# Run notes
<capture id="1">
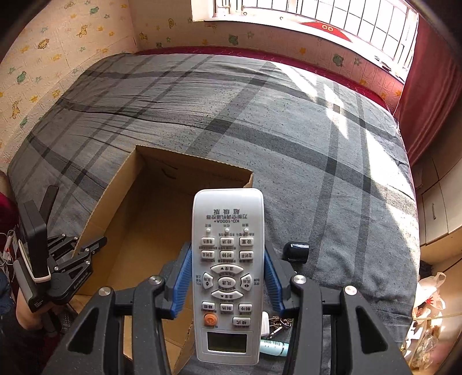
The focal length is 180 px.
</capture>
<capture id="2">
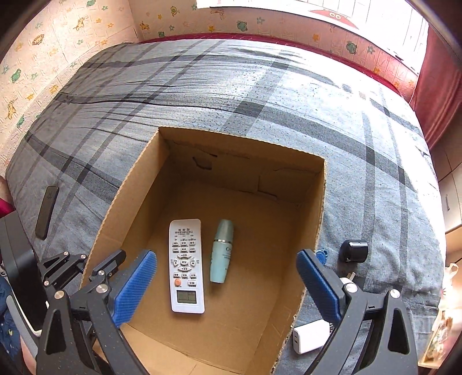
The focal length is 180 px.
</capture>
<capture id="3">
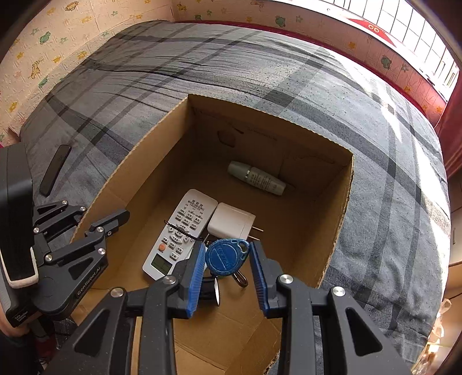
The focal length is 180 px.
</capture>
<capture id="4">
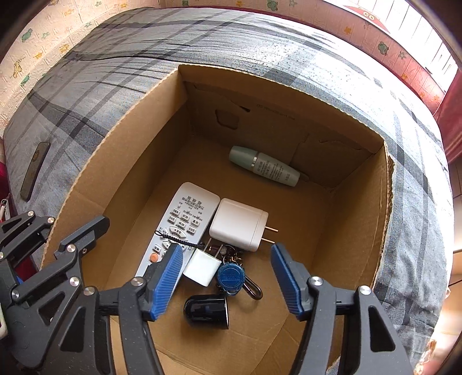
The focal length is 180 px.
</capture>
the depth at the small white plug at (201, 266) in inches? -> roughly 6.2 inches
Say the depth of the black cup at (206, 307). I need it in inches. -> roughly 5.4 inches
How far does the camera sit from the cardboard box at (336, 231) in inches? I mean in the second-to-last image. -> roughly 4.8 inches
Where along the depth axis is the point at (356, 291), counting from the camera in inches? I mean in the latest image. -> roughly 2.5 inches
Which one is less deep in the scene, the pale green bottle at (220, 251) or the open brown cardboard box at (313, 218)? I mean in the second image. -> the open brown cardboard box
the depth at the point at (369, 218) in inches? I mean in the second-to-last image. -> roughly 9.1 inches
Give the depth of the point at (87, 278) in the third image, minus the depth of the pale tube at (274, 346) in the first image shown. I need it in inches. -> -4.3 inches
